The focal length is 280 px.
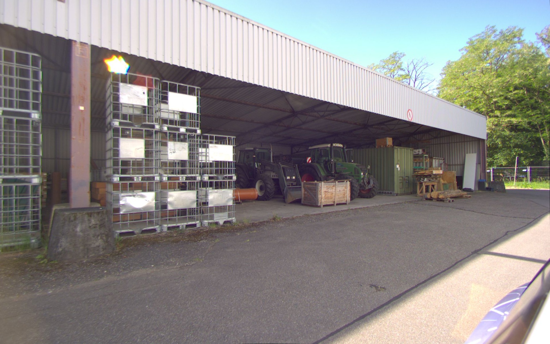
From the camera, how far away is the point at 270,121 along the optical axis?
62.6 ft

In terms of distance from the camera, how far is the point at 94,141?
18.0m

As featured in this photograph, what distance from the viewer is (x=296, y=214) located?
9.04 meters

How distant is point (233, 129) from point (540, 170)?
106 feet

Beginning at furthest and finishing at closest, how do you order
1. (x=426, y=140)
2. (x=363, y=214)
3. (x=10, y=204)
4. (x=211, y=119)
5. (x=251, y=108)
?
(x=426, y=140) > (x=211, y=119) > (x=251, y=108) > (x=363, y=214) > (x=10, y=204)

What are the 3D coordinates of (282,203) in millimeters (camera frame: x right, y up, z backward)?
(501, -1468, -12576)

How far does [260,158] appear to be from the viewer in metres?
15.5

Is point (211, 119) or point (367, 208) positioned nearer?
point (367, 208)

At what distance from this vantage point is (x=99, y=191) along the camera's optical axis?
7.06 meters

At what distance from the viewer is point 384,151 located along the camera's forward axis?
57.3 ft

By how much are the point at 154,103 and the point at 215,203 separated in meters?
2.85

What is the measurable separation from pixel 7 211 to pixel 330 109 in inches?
598

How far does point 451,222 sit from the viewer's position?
7835 mm

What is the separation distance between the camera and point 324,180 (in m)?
12.8

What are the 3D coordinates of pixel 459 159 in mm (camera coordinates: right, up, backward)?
(15729, 731, -23786)

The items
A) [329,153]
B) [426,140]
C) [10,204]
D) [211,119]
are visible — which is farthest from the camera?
[426,140]

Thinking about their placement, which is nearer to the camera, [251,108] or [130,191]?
[130,191]

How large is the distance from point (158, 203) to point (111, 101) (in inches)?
112

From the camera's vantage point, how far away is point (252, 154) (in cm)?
1508

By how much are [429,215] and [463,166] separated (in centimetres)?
1793

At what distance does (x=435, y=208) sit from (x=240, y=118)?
1183cm

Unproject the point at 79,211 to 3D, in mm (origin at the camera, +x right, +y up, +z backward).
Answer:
(-3180, -680, -4714)
